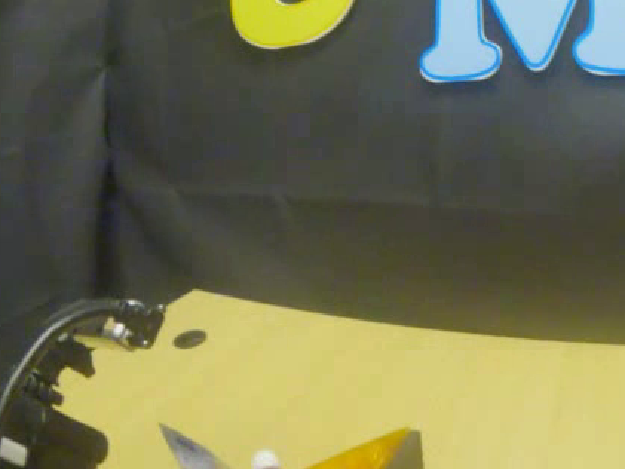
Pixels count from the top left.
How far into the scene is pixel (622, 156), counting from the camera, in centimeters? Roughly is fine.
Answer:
It's roughly 44 centimeters from the lens.
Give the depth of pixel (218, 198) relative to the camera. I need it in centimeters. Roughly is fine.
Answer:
The camera is 93 centimeters from pixel (218, 198).
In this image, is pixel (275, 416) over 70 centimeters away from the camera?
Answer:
nope
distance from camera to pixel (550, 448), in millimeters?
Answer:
Roughly 373 millimeters from the viewpoint.
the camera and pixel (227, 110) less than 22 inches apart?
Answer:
nope
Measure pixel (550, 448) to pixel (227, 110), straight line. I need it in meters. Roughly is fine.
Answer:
They're about 0.78 meters apart.
